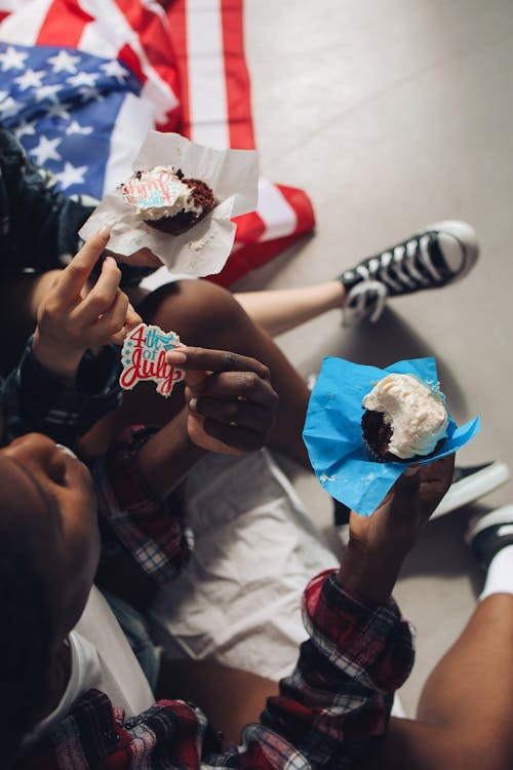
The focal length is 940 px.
Question: What's the end-to-end length of the chocolate cupcake at (168,198)? (Unit: millimetres) Tell me briefly.
Answer: It measures roughly 75 mm.

Question: Estimate the real-world distance between the chocolate cupcake at (168,198) and the blue paper wrapper at (346,432). (Unit: millimetres) Tell me briefly.
Answer: That's roughly 235 mm.

Question: Would a ruler show the white paper wrapper at (203,234) as wider than 200 mm? Return a boolean.
Answer: False

Question: 170 mm wide hole, the blue paper wrapper at (346,432) pass or not
Return a boolean.
Answer: True

